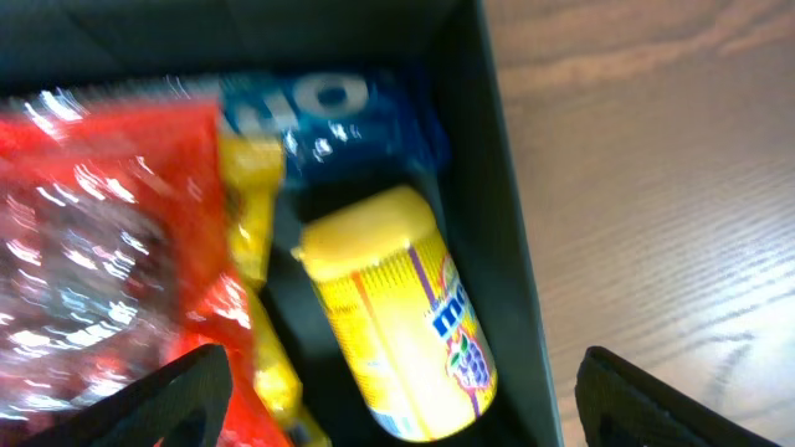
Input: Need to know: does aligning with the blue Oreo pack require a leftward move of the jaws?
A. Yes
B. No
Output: A.
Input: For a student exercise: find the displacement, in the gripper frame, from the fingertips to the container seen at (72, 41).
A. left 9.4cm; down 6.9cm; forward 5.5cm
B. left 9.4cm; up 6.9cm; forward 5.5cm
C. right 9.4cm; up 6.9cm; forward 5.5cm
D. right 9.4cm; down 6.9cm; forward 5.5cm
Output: B.
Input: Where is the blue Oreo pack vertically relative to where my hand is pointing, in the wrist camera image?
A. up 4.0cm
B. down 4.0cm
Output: A.
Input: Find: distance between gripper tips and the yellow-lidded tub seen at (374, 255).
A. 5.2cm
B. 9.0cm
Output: A.
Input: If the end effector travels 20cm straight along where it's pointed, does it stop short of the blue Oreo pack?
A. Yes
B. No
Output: B.
